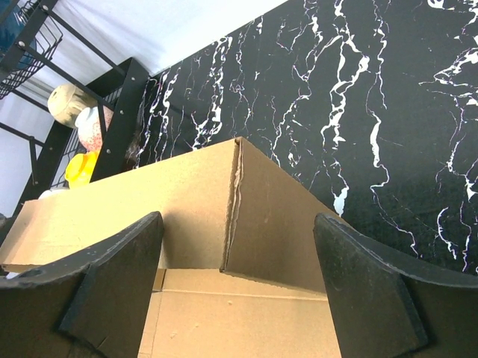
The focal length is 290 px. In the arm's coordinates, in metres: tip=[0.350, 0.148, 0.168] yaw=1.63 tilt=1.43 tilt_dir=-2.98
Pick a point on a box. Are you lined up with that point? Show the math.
Box: pixel (237, 216)
Going straight down, the gripper lands at: (238, 220)
Error right in the picture ≈ 0.014 m
Error up in the picture ≈ -0.008 m
Picture right, in the arm's axes = (cos(yaw), sin(yaw)) = (cos(1.63), sin(1.63)) = (-0.059, 0.998)
Picture up, in the arm's axes = (-sin(yaw), cos(yaw)) = (-0.998, -0.059)
Move = error right · picture right + error up · picture up = 0.014 · (-0.059, 0.998) + (-0.008) · (-0.998, -0.059) = (0.007, 0.014) m
Goal = tip + move = (0.350, 0.148) + (0.007, 0.014) = (0.357, 0.162) m
Distance to move = √(0.007² + 0.014²) = 0.016 m
Lined up (within 0.02 m)? 0.016 < 0.02, so yes
